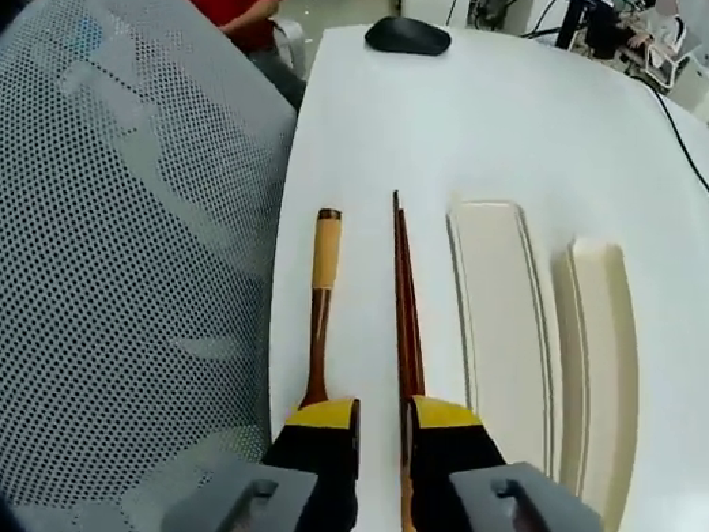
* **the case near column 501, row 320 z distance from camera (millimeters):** 158
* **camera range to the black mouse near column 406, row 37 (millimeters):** 248
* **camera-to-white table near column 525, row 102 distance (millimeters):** 222
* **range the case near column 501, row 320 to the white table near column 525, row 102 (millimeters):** 229
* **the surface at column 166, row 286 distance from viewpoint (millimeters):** 137
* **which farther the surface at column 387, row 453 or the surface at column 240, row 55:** surface at column 240, row 55
